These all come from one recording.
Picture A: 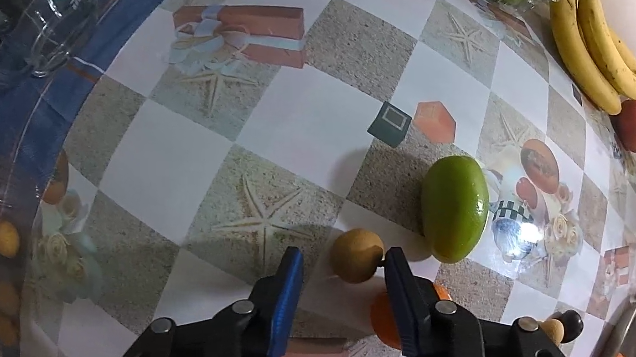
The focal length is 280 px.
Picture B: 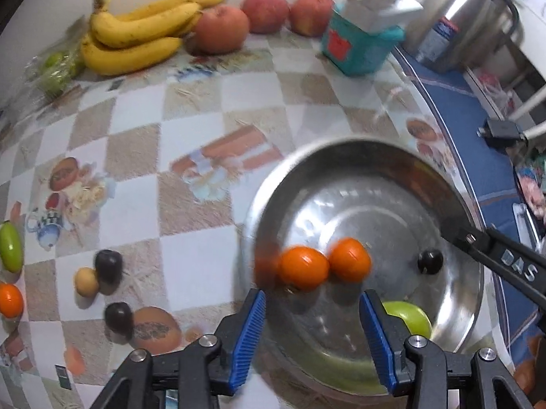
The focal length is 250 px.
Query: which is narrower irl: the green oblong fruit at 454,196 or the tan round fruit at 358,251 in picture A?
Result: the tan round fruit
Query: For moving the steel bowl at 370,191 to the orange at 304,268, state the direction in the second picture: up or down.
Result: down
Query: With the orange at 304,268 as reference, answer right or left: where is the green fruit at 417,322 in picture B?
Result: right
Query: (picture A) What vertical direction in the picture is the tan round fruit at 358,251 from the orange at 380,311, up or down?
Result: up
